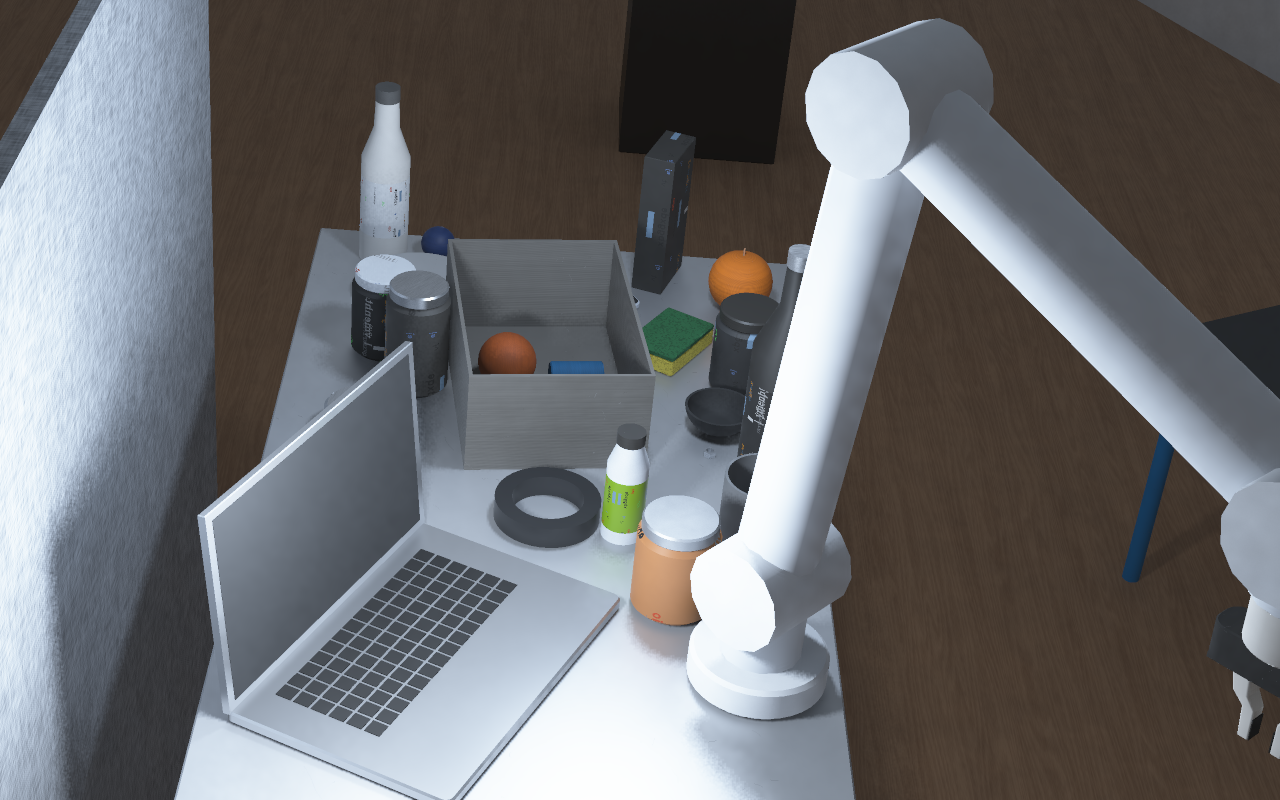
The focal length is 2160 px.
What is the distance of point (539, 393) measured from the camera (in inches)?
90.40

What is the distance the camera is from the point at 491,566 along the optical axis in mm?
2176

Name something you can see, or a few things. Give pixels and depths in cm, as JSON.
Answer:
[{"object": "bottle", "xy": [625, 486], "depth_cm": 220.6}, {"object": "ball", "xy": [436, 240], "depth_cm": 268.9}]

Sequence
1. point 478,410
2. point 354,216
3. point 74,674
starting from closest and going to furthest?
1. point 74,674
2. point 478,410
3. point 354,216

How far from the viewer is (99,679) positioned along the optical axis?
223.4 centimetres

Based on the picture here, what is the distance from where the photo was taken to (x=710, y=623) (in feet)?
6.628

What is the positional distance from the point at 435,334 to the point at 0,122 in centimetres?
240.6

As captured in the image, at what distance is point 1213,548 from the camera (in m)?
3.580

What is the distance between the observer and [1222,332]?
10.683 feet

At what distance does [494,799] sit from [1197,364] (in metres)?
0.735

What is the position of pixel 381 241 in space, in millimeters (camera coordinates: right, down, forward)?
(-321, -197, 2673)

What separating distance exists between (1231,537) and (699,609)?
59.2 centimetres

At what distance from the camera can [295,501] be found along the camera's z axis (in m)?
1.983

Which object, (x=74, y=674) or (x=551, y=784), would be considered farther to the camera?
(x=74, y=674)

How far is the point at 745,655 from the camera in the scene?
2030 mm

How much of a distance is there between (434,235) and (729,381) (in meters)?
0.452

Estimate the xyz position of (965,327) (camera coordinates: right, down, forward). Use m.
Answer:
(0.623, -0.139, 4.126)

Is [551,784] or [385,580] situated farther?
[385,580]
